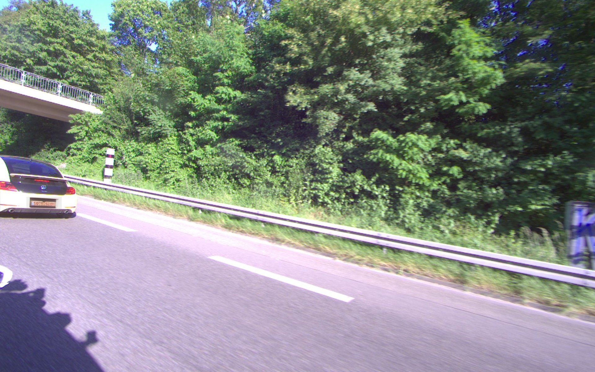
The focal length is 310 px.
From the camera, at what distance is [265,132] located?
46.7 feet

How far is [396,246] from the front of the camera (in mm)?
7620

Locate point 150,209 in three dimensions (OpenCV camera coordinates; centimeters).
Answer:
(-614, 58, 1261)

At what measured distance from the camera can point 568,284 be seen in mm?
5994

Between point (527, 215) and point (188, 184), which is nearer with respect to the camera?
point (527, 215)

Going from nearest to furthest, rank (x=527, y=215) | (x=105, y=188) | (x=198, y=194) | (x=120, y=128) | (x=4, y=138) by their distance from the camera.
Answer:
1. (x=527, y=215)
2. (x=198, y=194)
3. (x=105, y=188)
4. (x=120, y=128)
5. (x=4, y=138)

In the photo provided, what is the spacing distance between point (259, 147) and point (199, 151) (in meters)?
3.59

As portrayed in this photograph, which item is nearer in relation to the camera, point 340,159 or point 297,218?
point 297,218

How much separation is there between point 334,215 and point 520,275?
6.44 meters

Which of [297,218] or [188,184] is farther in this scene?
[188,184]

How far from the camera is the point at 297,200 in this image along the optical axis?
1334 centimetres

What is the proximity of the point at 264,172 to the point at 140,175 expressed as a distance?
7.36 meters

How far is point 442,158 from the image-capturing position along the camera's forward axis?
1067 centimetres

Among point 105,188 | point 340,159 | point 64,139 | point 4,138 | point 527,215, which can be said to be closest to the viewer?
point 527,215

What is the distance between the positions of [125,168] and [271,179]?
12034 mm

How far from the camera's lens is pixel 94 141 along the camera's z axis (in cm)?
2095

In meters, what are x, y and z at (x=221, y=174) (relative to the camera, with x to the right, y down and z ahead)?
(-3.78, -0.91, 14.97)

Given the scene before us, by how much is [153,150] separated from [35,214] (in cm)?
1266

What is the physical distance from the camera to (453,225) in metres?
9.32

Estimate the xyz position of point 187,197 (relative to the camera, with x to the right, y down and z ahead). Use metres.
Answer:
(-5.29, 0.12, 14.53)

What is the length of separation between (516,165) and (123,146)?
881 inches

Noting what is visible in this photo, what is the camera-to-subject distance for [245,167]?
14.3 meters

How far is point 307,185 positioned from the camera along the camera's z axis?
13111 millimetres
